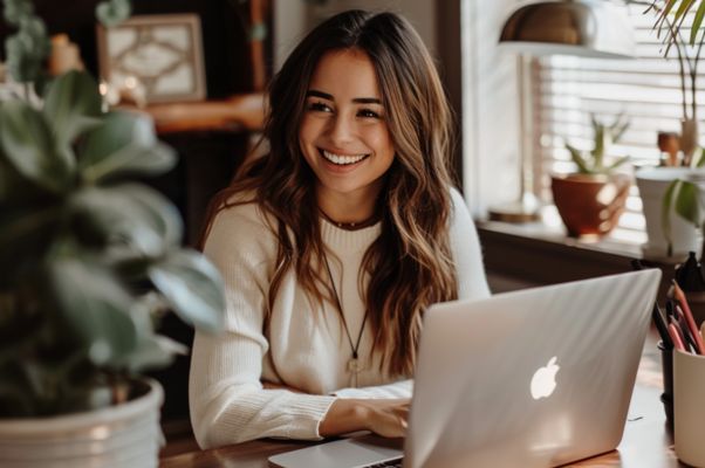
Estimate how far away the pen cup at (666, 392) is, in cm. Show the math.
Opposite edges: (664, 344), (669, 429)
Physical size across the line of sight: about 12.7 cm
Apparent size = sqrt((669 - 664)^2 + (429 - 344)^2) = 85 px
Focal length: about 1160 px
Depth = focal length * physical size / apparent size = 1160 * 12.7 / 85 = 173.3 cm
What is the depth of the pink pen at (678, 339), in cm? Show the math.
Opposite edges: (670, 323), (681, 351)
Physical size across the line of sight: about 4.1 cm
Apparent size = sqrt((681 - 670)^2 + (351 - 323)^2) = 30 px
Depth = focal length * physical size / apparent size = 1160 * 4.1 / 30 = 158.5 cm
